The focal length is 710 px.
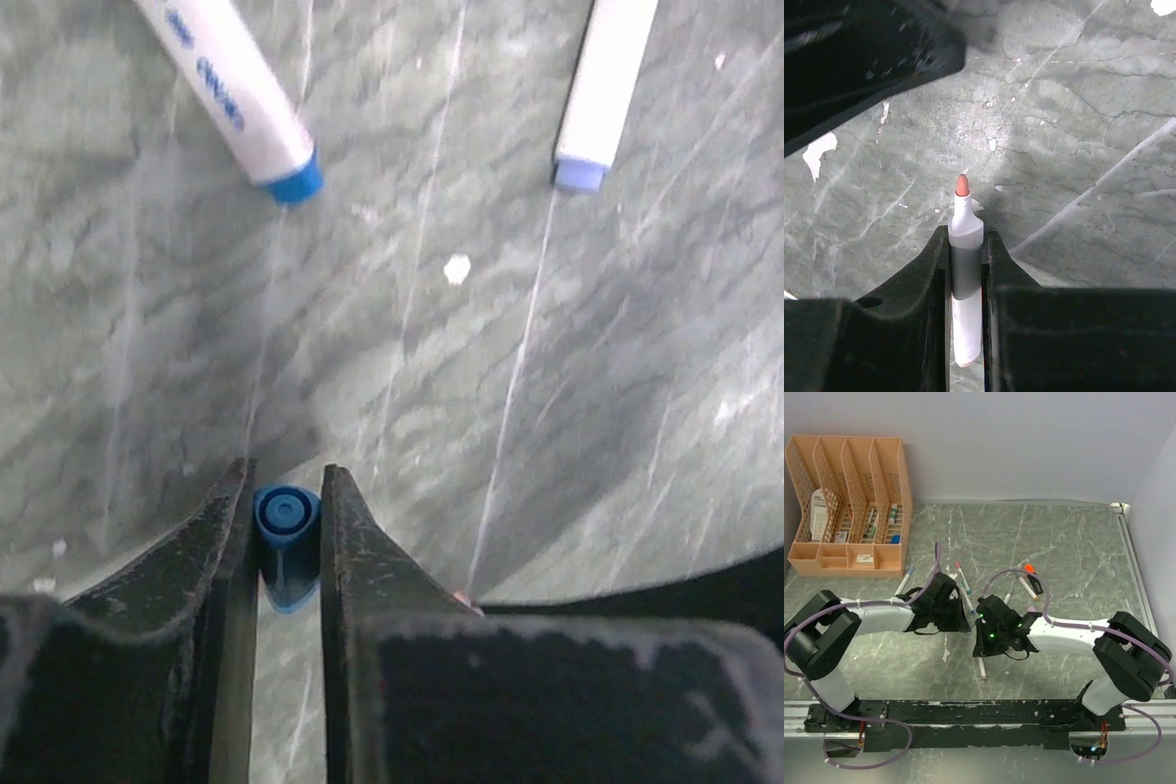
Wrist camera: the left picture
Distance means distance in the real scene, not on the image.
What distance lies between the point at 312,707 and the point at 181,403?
10.1cm

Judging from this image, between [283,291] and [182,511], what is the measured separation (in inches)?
1.99

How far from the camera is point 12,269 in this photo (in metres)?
0.110

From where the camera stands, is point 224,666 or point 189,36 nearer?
point 224,666

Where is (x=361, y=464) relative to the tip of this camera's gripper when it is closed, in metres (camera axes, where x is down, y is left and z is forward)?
(-0.001, -0.013, 0.021)

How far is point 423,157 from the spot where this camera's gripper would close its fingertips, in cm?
7.3

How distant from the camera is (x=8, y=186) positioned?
10.6 cm

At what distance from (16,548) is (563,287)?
143mm

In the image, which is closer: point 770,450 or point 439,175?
point 439,175

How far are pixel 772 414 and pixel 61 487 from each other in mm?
263

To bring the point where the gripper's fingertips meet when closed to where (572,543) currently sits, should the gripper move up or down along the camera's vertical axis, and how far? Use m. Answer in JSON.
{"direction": "down", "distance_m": 0.031}

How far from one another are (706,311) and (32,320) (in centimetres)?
20.0

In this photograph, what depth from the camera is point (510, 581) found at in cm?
22.3

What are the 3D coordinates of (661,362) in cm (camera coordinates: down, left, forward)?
(-0.9, -8.3, 22.8)

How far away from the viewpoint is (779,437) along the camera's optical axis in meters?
0.298

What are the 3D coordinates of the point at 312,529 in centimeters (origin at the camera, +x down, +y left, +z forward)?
(2.4, 1.4, 12.2)

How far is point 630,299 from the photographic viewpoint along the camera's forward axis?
0.209m

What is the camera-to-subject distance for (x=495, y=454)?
7.76 inches

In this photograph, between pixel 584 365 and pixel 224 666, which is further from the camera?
pixel 584 365

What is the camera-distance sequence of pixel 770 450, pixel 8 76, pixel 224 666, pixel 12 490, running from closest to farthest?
pixel 224 666 < pixel 8 76 < pixel 12 490 < pixel 770 450

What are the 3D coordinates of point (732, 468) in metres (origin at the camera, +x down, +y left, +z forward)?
(0.030, -0.130, 0.284)

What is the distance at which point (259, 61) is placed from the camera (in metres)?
0.114

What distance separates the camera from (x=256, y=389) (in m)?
0.145

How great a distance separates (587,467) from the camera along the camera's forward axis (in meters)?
0.225

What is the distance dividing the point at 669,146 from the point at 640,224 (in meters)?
0.021

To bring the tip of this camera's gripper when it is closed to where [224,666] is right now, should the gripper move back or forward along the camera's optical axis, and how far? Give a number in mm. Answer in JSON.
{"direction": "back", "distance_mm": 69}

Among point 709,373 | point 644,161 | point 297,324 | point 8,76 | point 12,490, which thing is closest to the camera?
point 8,76
